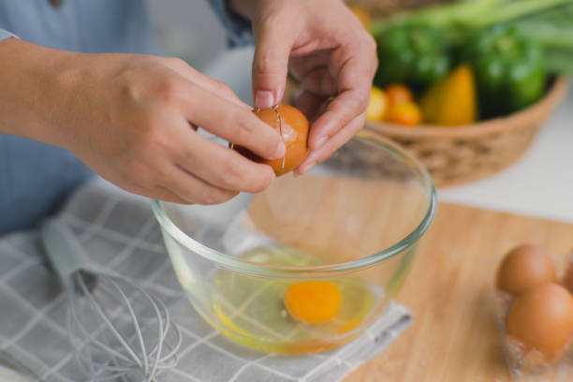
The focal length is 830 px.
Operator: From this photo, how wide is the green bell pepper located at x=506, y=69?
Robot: Maybe 8.6cm.
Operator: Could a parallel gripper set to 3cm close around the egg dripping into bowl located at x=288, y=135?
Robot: no
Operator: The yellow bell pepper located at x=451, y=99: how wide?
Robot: I'd put it at 6.1cm.
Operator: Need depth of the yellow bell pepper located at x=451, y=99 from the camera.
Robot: Depth: 79.6cm.
